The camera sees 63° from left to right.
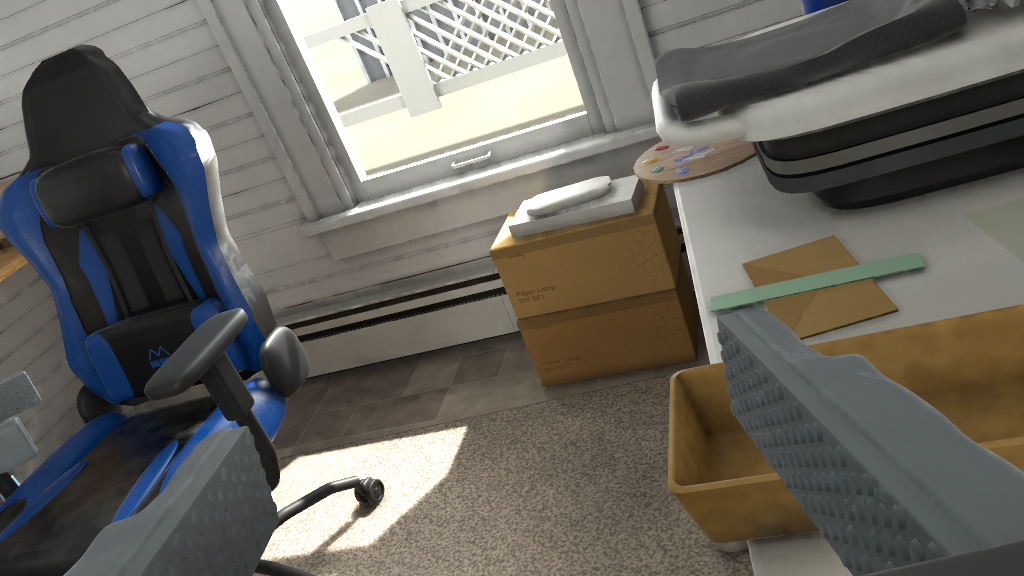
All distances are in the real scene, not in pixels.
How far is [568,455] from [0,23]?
6.534ft

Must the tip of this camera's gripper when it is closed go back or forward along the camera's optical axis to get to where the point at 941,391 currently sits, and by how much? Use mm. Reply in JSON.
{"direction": "forward", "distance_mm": 429}

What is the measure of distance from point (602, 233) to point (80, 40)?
1578mm

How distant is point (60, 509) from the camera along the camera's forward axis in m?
1.52

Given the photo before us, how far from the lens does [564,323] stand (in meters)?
2.12

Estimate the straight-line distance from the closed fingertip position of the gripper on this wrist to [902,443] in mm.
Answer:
93

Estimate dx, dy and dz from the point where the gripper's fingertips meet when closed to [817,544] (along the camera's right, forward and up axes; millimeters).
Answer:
(206, 365, -140)

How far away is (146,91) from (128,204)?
88.1 centimetres

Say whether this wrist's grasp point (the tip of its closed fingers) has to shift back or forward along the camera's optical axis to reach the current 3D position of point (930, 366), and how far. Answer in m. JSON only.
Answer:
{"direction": "forward", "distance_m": 0.425}

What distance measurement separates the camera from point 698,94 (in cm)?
87.3

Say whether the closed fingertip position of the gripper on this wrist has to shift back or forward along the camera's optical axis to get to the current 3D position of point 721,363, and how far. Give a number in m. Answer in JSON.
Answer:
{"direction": "forward", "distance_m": 0.465}

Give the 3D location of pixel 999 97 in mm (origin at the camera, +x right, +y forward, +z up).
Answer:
(481, 819, 188)

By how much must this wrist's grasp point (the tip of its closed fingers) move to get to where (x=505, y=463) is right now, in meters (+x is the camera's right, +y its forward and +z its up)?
(-0.011, 1.814, -0.393)

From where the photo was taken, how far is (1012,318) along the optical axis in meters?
0.58

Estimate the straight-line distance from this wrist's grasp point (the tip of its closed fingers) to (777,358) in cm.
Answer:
6.4

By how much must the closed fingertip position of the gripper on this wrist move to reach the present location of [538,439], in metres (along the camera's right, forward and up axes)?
(0.069, 1.851, -0.342)

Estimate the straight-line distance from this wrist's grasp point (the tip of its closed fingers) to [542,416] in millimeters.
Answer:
1955

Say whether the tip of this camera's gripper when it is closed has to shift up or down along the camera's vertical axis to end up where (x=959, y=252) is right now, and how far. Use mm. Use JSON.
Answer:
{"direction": "up", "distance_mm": 63}

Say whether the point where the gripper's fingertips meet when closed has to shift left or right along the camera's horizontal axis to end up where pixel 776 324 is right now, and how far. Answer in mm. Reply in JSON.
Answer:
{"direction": "right", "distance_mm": 57}

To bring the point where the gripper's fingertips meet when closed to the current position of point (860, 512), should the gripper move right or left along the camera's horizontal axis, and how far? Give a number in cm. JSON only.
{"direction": "right", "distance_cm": 5.1}
